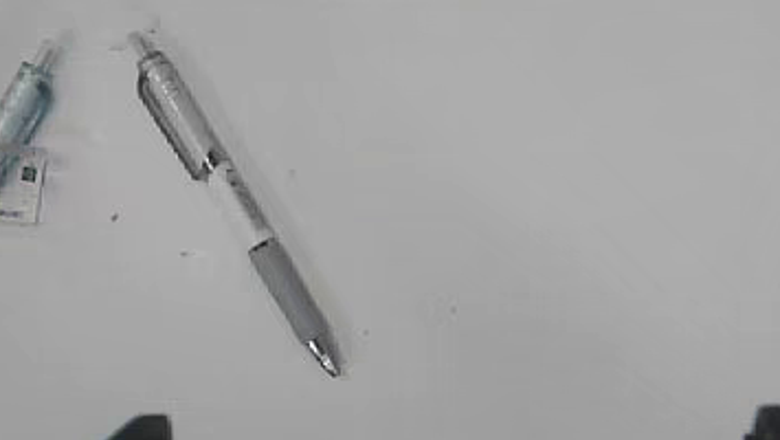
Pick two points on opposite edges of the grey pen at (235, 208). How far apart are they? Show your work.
Real span ≈ 15.0 cm
Edge pixels: (130, 38), (337, 373)
Span in the image = √((337 - 130)² + (373 - 38)²) = 394 px
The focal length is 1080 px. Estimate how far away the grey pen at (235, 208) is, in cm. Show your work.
Depth = focal length · real span / span in the image = 1080 · 15.0 / 394 = 41.1 cm
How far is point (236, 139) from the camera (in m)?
0.41
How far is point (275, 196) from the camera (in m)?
0.41
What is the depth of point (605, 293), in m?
0.40
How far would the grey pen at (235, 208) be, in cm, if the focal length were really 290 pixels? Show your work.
Depth = focal length · real span / span in the image = 290 · 15.0 / 394 = 11.0 cm
